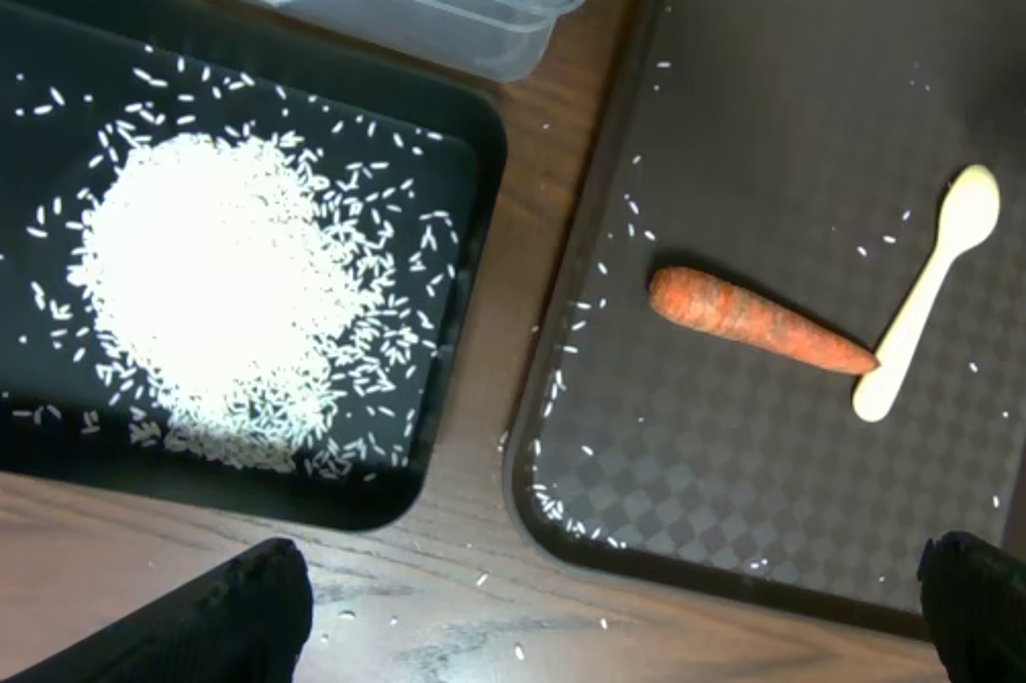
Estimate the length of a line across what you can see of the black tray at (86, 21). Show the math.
Real span ≈ 20.4 cm
Opposite edges: (154, 497), (238, 19)
Span in the image = √((238 − 154)² + (497 − 19)²) = 485 px
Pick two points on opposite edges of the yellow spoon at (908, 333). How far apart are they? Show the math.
Real span ≈ 16.0 cm
Opposite edges: (865, 421), (989, 173)
Span in the image = √((989 − 865)² + (421 − 173)²) = 277 px
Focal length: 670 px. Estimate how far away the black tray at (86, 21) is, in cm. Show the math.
Distance = focal length × real span / span in the image = 670 × 20.4 / 485 = 28.2 cm
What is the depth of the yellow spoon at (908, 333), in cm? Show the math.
Distance = focal length × real span / span in the image = 670 × 16.0 / 277 = 38.7 cm
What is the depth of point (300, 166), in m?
0.29
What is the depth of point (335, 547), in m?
0.30
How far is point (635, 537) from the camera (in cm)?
32.6
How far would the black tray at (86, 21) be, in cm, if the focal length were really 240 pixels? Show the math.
Distance = focal length × real span / span in the image = 240 × 20.4 / 485 = 10.1 cm
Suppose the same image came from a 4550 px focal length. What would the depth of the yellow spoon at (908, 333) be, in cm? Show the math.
Distance = focal length × real span / span in the image = 4550 × 16.0 / 277 = 262.8 cm
